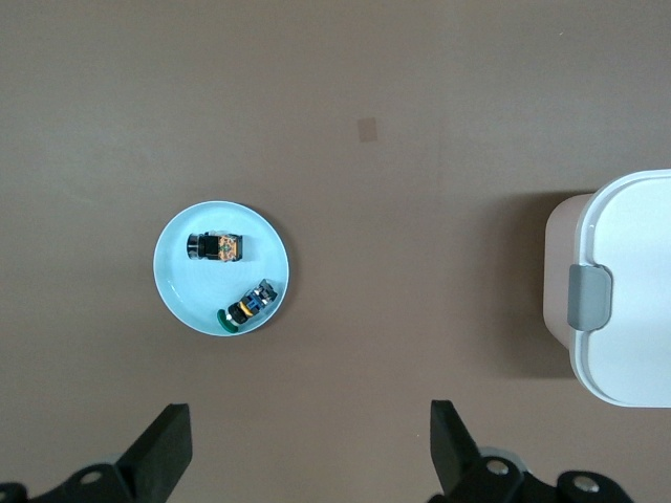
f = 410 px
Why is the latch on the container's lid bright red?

The latch isn't red; it's grey.

what is distance between the surface at <6, 140> and the surface at <61, 21>

The vector from the surface at <6, 140> to the surface at <61, 21> has a length of 177 mm.

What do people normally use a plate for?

A plate is normally used for serving or holding food.

Can you tell how far the surface at <6, 140> is from the camera?

From the lens, the surface at <6, 140> is about 553 mm away.

Are the camera and the point located at <216, 247> separated by more than 330 mm? (yes/no)

yes

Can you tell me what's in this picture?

Two small, mostly dark objects sit on a light blue plate on a brownish-grey surface, with a lidded container at the right and black gripper parts along the bottom edge.

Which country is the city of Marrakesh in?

Marrakesh is in Morocco.

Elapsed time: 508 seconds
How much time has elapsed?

508 seconds have elapsed.

Please determine how far apart the surface at <637, 128> and the point located at <216, 247> are.

The Euclidean distance from the surface at <637, 128> to the point located at <216, 247> measures 559 mm.

